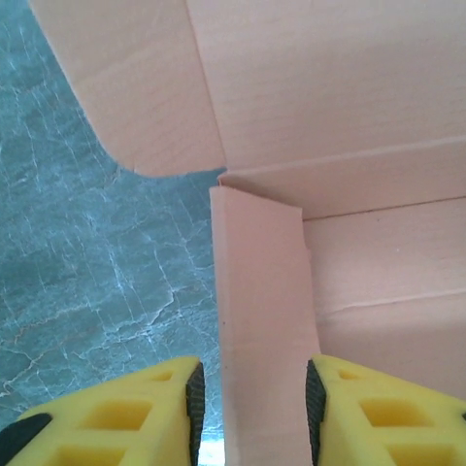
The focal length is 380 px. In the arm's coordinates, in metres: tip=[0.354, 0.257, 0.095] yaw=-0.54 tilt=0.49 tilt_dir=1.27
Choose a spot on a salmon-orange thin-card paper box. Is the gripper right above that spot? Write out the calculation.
Salmon-orange thin-card paper box: pixel (378, 213)
Going straight down, the gripper lands at: (275, 312)
Offset right in the image ≈ 0.045 m
Offset up in the image ≈ 0.044 m
Image right, in the arm's axes = (cos(yaw), sin(yaw)) = (cos(-0.54), sin(-0.54)) = (0.858, -0.514)
Image up, in the arm's axes = (-sin(yaw), cos(yaw)) = (0.514, 0.858)
Move = offset right × image right + offset up × image up = 0.045 × (0.858, -0.514) + 0.044 × (0.514, 0.858) = (0.061, 0.015) m
New position = tip + move = (0.354, 0.257) + (0.061, 0.015) = (0.415, 0.272) m
Length of the move = √(0.061² + 0.015²) = 0.063 m
Lined up (within 0.02 m)? 0.063 ≥ 0.02, so no
